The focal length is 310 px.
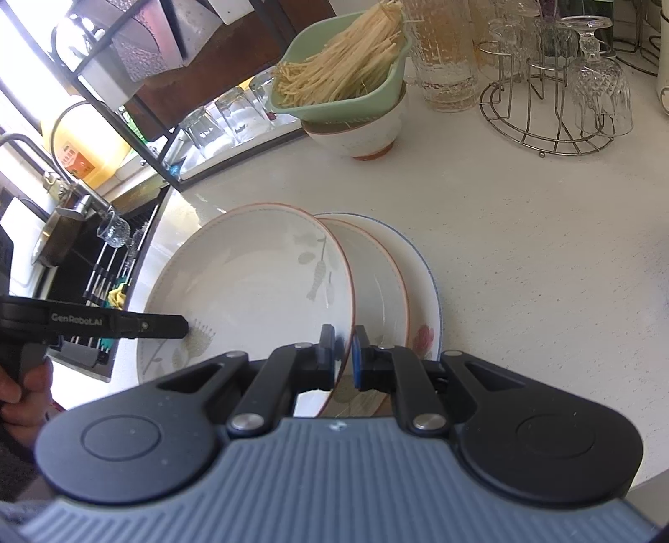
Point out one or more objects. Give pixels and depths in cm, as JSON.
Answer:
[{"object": "pink flower", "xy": [423, 339], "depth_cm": 17.6}]

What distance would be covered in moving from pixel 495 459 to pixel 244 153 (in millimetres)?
463

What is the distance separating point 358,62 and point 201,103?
12.90 inches

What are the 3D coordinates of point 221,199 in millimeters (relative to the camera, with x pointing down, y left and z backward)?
(-79, 166, -409)

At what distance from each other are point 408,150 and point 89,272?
3.508 ft

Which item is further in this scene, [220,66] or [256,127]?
[256,127]

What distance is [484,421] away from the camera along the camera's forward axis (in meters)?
0.051

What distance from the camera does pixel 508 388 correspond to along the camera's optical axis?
66mm

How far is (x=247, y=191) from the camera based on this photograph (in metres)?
0.391

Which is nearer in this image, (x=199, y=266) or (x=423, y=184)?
(x=199, y=266)

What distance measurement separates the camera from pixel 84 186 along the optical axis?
567 mm

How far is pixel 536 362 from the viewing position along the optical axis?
166 mm

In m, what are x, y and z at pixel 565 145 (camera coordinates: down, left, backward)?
(-0.113, -0.232, -0.236)

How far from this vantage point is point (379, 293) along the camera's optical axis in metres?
0.170

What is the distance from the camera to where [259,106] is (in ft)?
1.394

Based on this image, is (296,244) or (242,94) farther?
(242,94)

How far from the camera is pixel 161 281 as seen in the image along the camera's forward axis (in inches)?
8.11

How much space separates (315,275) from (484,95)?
0.313m
